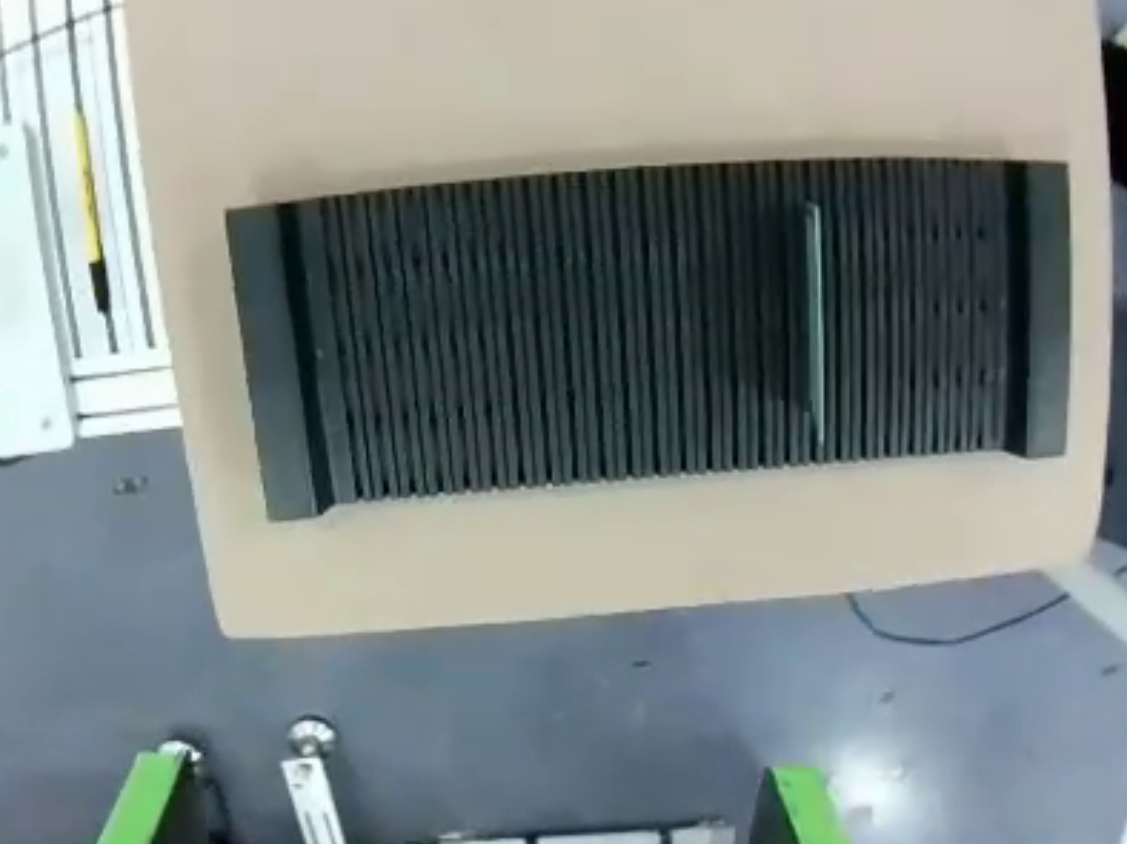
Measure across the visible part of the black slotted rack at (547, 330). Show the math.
Physical span ~ 17.7 cm
Edges: (644, 168), (670, 476)
Span in the image = sqrt((670 - 644)**2 + (476 - 168)**2) = 309 px
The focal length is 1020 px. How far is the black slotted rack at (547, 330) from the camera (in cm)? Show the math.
Distance = focal length * physical span / span in the image = 1020 * 17.7 / 309 = 58.4 cm
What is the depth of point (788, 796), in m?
0.120
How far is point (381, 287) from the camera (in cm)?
55.8
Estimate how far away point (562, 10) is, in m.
0.530
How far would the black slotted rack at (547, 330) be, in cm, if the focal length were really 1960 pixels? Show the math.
Distance = focal length * physical span / span in the image = 1960 * 17.7 / 309 = 112.3 cm
